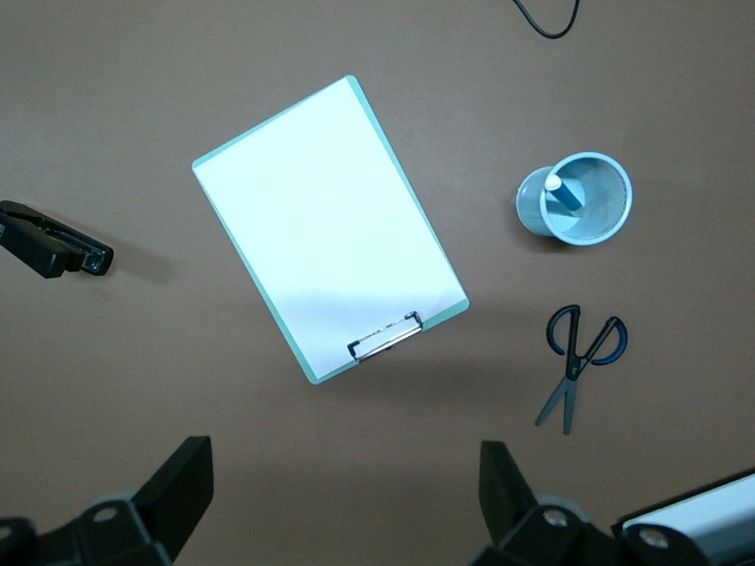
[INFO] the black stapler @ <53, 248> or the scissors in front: black stapler
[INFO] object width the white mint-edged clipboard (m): 0.220
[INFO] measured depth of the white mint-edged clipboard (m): 0.543
